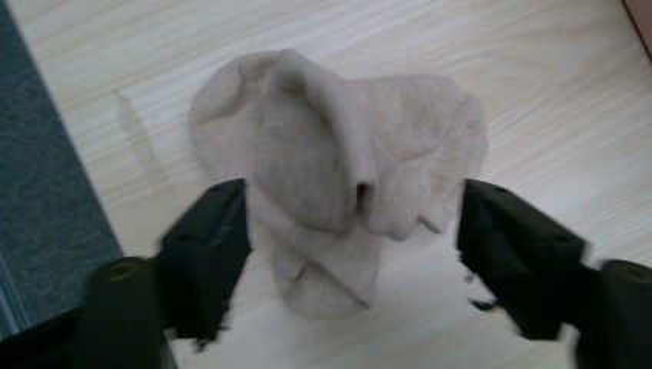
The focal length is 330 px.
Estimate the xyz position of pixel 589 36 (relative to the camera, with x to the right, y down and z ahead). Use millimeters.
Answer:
(141, -79, 177)

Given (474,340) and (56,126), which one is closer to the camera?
(474,340)

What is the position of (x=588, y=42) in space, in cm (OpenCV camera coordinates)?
(14.0, -7.6, 17.7)

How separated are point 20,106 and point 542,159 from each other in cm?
103.7

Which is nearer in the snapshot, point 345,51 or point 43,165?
point 345,51

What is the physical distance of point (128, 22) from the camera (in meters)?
0.168

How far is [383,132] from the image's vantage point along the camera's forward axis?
0.545 ft

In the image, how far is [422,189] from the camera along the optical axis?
163 millimetres

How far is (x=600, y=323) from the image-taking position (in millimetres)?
57

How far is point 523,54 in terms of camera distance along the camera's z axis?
176 millimetres

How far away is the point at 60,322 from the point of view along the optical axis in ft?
0.205

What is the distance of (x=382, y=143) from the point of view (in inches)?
6.50

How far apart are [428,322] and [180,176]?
14.9cm

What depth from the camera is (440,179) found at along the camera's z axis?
16.6 cm

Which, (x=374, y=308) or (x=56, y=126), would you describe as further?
(x=56, y=126)

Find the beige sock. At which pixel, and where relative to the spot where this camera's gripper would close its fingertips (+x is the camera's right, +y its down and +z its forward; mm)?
[339, 191], offset (-4, -4, 38)

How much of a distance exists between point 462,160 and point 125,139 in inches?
6.72
